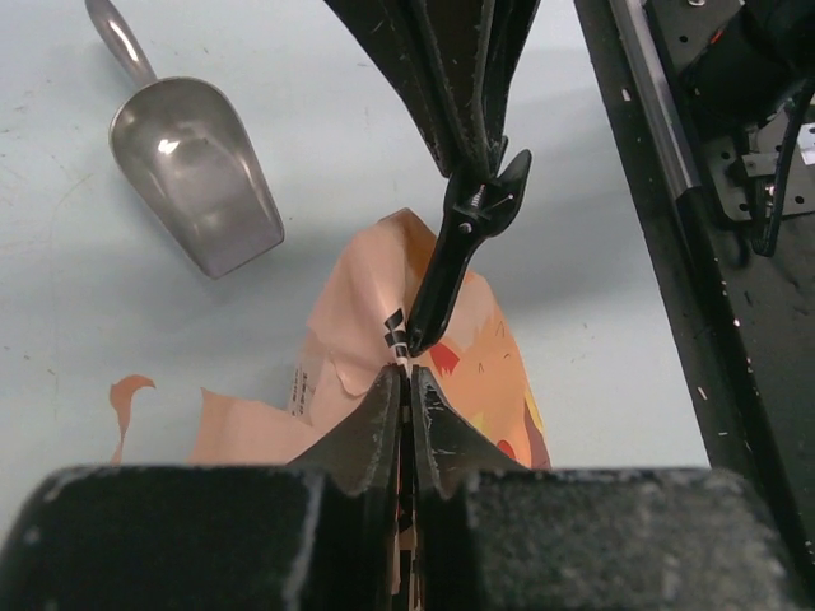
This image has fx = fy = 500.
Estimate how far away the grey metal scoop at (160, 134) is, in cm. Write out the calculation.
Actual size ≈ 7.8 cm
Edges: (116, 159), (225, 98)
Size in pixels = √((225 - 116)² + (159 - 98)²) = 125 px
Distance = focal length · actual size / size in pixels = 500 · 7.8 / 125 = 31.2 cm
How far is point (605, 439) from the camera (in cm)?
30.7
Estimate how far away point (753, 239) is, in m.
0.333
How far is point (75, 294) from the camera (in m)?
0.324
